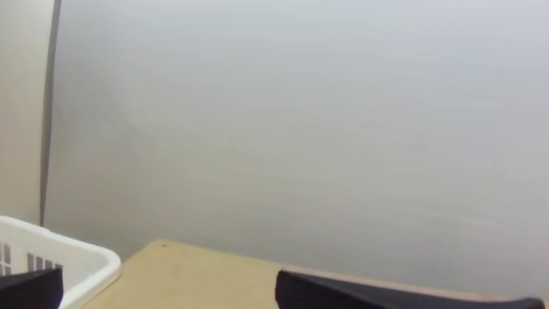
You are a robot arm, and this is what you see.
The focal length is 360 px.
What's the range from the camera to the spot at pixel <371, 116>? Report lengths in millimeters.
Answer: Approx. 658mm
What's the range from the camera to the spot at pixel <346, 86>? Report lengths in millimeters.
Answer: Approx. 659mm
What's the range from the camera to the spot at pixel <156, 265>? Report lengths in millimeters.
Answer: Approx. 450mm
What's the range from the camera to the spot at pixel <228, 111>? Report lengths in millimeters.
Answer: Approx. 682mm
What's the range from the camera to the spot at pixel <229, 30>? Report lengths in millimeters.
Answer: Approx. 671mm
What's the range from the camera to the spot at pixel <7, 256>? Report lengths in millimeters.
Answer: Approx. 448mm
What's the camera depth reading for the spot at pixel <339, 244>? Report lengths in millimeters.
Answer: Approx. 676mm
